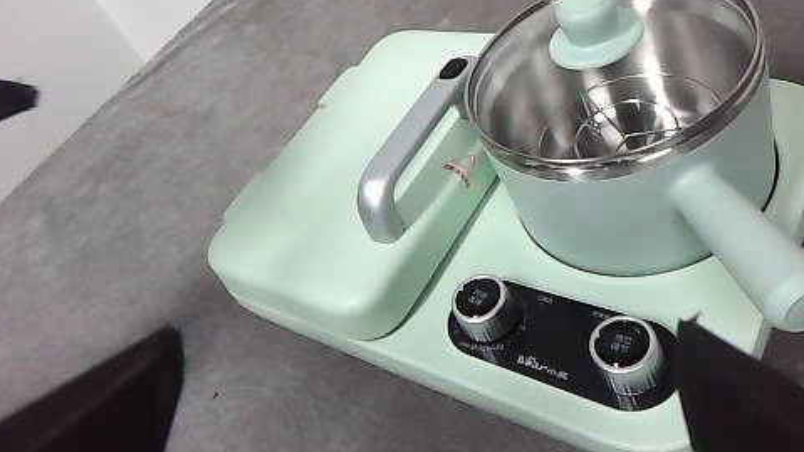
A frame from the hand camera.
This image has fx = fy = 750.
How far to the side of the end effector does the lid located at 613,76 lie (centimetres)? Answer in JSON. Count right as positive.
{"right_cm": 9.6}
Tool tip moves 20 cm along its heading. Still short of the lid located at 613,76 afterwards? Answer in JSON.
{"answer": true}
